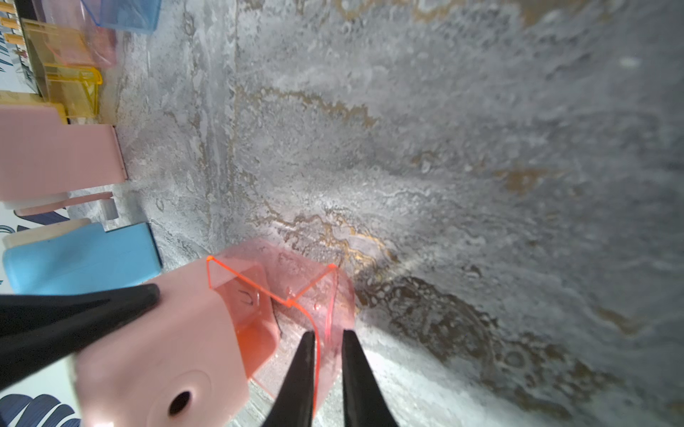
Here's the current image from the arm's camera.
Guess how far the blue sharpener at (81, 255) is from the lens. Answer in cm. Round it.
Approximately 19cm.
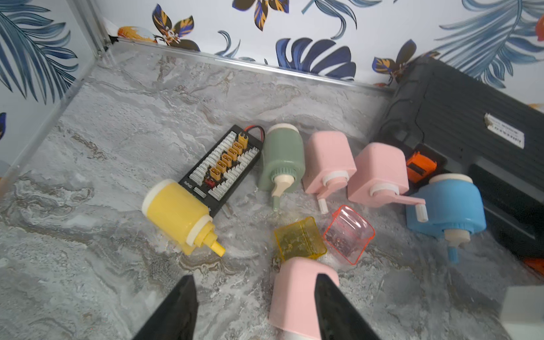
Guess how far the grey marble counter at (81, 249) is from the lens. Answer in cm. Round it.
Approximately 26cm.
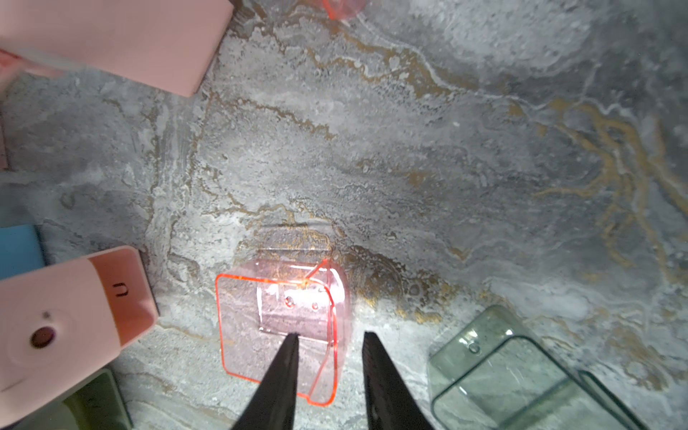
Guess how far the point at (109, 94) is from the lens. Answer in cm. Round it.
Approximately 15cm.
